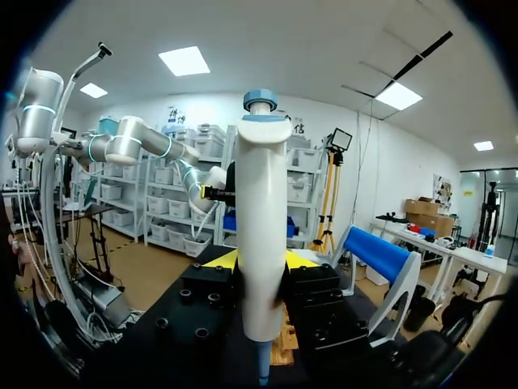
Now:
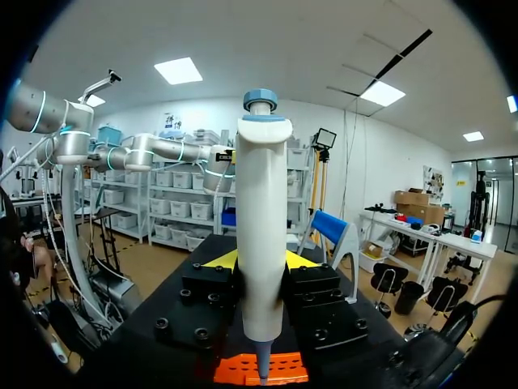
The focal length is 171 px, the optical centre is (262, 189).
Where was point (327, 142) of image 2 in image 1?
[342, 144]
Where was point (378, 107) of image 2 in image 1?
[393, 110]
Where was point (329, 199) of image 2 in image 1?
[339, 206]
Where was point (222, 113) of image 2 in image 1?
[229, 109]
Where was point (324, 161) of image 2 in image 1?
[337, 165]
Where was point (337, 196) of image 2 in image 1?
[348, 203]
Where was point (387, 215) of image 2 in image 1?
[399, 225]
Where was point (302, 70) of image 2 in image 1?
[317, 66]
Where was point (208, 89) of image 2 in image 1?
[216, 83]
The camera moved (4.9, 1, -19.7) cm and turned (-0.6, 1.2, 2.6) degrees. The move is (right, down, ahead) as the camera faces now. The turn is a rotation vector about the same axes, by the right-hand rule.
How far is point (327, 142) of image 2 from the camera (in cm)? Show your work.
Match in image 1: (342, 144)
Lens distortion: too large to triangulate
Depth by eye ≈ 196.7 cm
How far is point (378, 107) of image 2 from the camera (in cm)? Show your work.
Match in image 1: (393, 110)
Lens distortion: too large to triangulate
Depth by eye ≈ 228.2 cm
